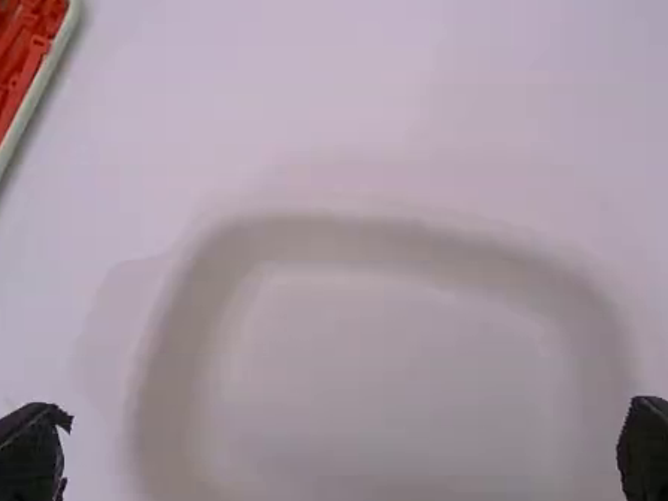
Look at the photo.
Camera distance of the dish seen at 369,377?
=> 10 inches
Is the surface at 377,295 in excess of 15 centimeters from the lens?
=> yes
